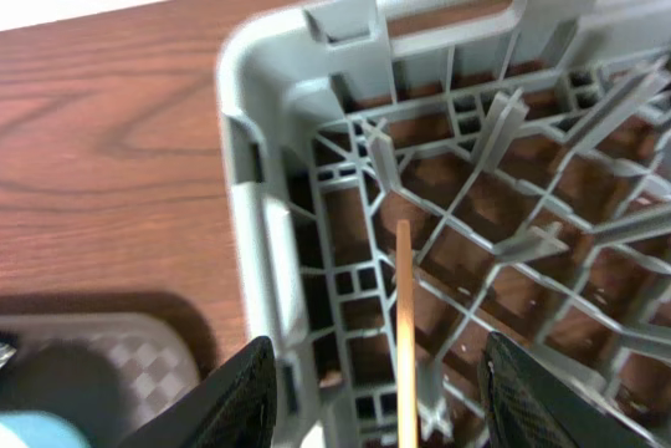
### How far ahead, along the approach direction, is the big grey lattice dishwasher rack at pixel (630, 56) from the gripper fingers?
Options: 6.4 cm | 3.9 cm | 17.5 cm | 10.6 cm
17.5 cm

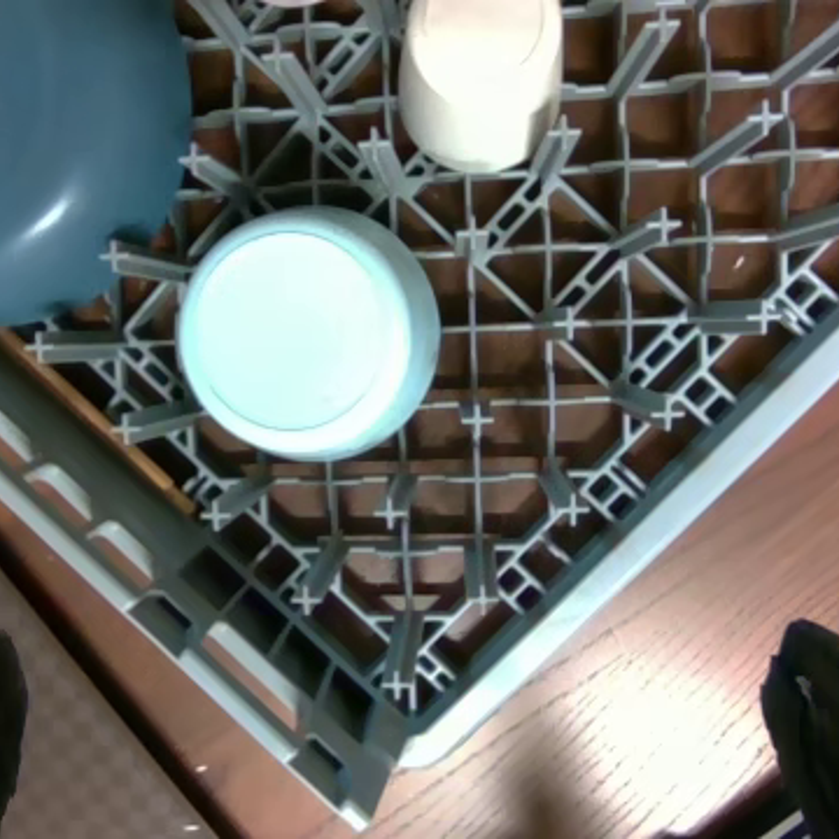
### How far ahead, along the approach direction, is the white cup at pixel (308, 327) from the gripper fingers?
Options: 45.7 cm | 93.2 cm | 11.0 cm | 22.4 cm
22.4 cm

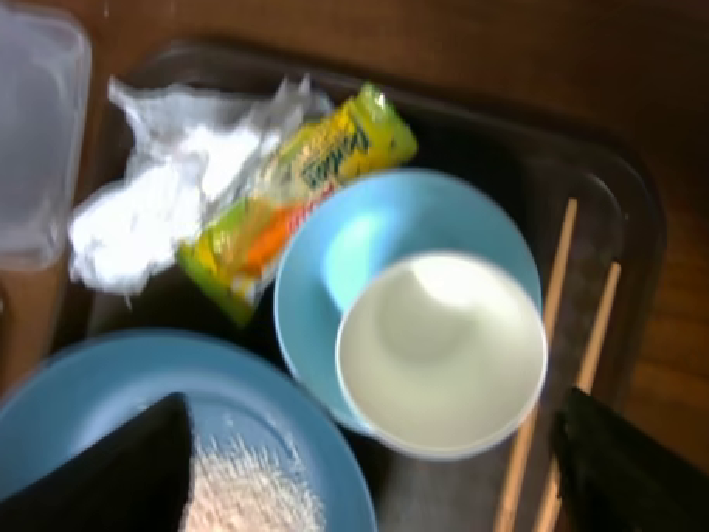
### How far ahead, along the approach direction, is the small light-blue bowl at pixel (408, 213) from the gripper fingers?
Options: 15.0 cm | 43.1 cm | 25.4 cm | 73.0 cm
15.0 cm

